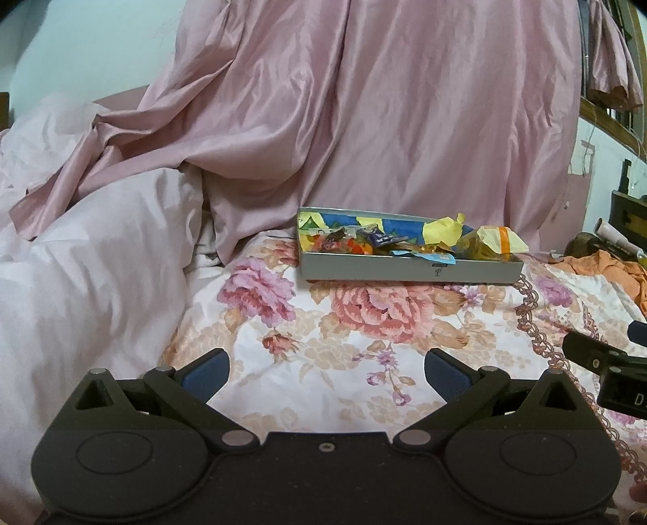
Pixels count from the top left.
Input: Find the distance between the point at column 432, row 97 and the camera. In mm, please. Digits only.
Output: 572
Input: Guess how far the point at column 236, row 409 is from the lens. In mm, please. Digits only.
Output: 263
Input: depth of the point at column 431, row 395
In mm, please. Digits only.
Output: 307
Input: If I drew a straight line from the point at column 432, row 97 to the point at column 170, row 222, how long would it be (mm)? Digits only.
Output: 606
